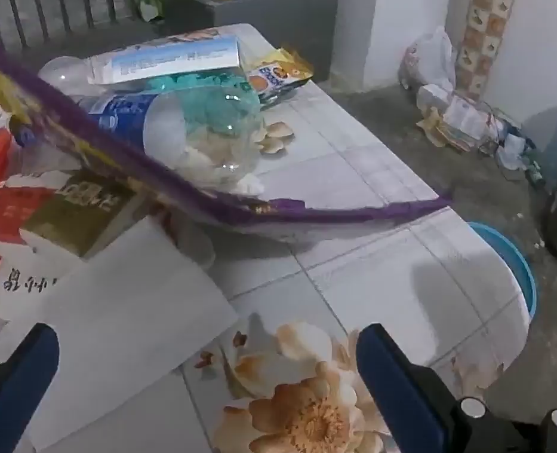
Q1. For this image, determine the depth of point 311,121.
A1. Approx. 37.5 centimetres

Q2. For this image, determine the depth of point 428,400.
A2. Approx. 7.5 centimetres

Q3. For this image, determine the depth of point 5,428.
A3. Approx. 5.6 centimetres

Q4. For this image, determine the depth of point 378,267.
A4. Approx. 25.8 centimetres

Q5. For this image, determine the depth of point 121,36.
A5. Approx. 175.6 centimetres

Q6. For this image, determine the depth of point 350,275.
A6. Approx. 25.1 centimetres

